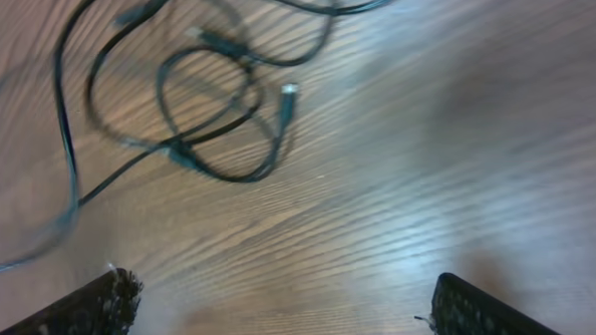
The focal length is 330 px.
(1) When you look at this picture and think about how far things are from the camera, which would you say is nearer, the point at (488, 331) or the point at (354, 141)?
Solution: the point at (488, 331)
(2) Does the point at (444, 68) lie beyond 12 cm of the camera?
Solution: yes
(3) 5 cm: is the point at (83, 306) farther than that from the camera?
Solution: yes
